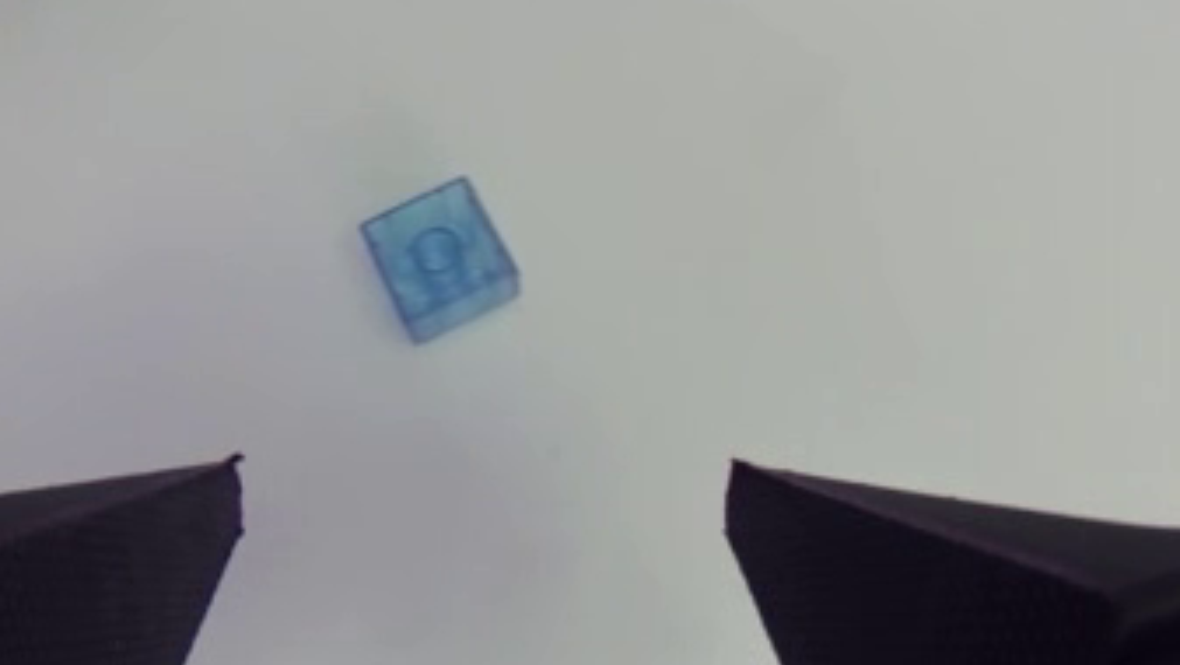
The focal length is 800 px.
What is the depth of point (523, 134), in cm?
24.0
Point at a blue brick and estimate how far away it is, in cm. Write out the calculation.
Location: (435, 243)
Edge pixels: (413, 202), (471, 318)
Size in pixels = sqrt((471 - 413)^2 + (318 - 202)^2) = 130 px
Actual size: about 3.4 cm
Distance from the camera = focal length * actual size / size in pixels = 800 * 3.4 / 130 = 20.9 cm
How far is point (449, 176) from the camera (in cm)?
23.6
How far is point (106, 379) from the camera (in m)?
0.219
